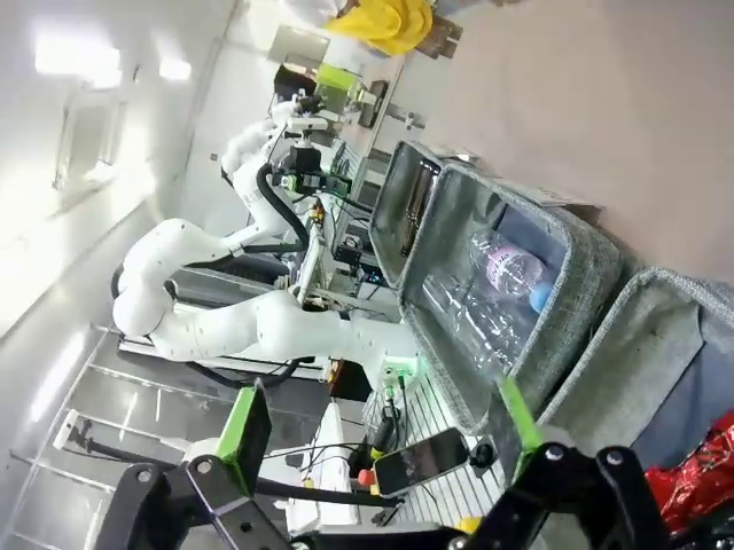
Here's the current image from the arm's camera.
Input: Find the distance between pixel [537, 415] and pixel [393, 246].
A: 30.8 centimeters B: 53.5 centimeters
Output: B
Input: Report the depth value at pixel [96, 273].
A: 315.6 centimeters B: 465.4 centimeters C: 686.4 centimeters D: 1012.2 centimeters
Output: A
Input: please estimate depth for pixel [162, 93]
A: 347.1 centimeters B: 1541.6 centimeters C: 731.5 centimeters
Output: A
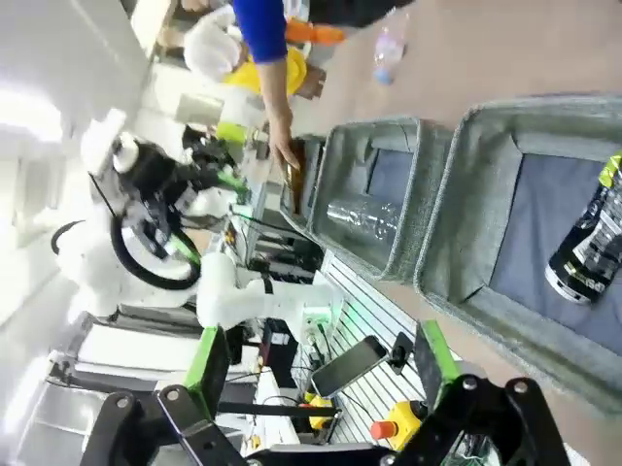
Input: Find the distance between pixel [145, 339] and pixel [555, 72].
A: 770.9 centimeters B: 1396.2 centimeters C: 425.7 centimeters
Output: C
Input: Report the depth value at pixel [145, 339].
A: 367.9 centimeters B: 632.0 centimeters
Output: A
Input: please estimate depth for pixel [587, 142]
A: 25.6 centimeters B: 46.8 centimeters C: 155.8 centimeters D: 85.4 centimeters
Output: A
